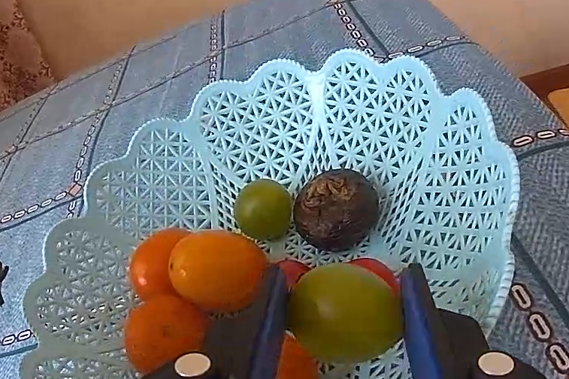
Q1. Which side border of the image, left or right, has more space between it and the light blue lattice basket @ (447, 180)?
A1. Left

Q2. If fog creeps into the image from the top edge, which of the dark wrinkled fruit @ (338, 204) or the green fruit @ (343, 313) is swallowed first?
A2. The dark wrinkled fruit

